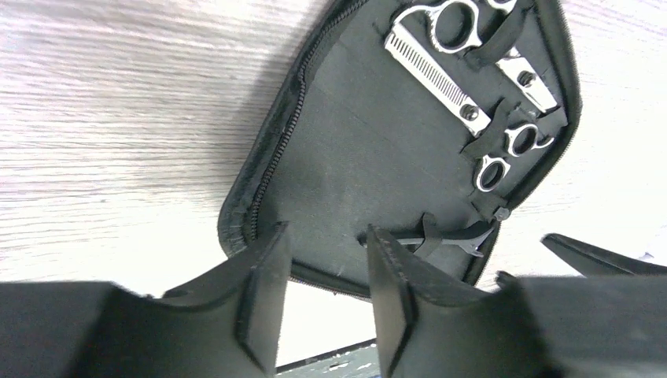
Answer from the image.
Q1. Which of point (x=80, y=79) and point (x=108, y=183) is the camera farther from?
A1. point (x=108, y=183)

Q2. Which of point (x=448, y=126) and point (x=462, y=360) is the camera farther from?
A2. point (x=448, y=126)

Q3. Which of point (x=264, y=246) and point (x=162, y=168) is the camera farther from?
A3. point (x=162, y=168)

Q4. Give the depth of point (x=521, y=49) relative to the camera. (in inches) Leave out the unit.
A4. 7.5

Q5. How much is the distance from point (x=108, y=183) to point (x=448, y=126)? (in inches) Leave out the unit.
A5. 6.8

